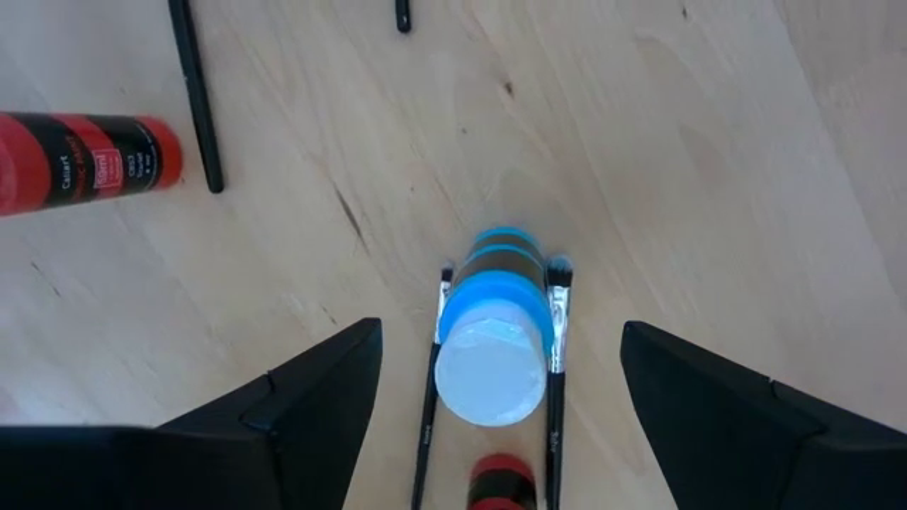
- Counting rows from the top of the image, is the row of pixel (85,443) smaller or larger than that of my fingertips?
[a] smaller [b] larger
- b
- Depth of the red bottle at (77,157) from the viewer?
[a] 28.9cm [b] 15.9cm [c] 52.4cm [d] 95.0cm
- b
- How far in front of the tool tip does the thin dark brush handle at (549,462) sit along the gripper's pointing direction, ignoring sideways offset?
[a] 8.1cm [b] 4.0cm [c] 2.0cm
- a
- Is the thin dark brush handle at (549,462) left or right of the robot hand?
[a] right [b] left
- a
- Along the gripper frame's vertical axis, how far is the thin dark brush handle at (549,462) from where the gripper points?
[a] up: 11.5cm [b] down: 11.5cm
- b
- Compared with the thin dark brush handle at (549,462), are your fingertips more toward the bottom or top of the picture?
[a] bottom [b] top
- b
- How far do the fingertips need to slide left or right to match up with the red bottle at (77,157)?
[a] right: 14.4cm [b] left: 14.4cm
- b
